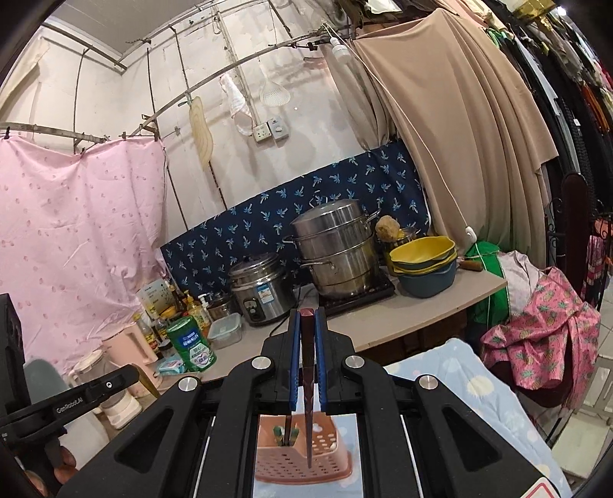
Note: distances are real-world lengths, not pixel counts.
- How distant is the spot at pixel column 340, row 322 from the spot at pixel column 494, row 320?
- 60.1 centimetres
- At what distance from the camera does the spot at pixel column 431, row 228 appear?
- 98.2 centimetres
- Give me the depth of the spot at pixel column 494, row 320.
- 66.5 centimetres
